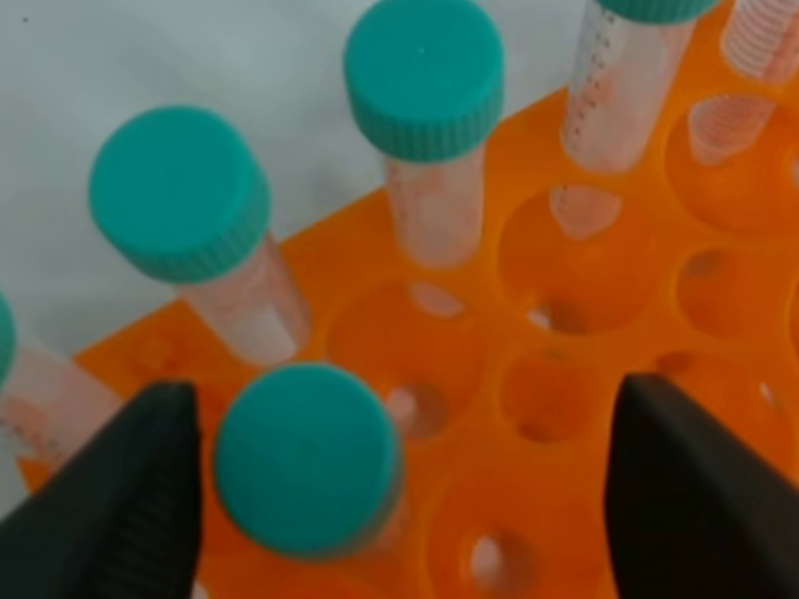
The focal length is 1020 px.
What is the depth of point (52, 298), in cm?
23.8
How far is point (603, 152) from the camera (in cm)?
17.5
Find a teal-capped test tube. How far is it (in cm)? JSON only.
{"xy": [303, 456], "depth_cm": 10.5}
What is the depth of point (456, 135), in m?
0.12
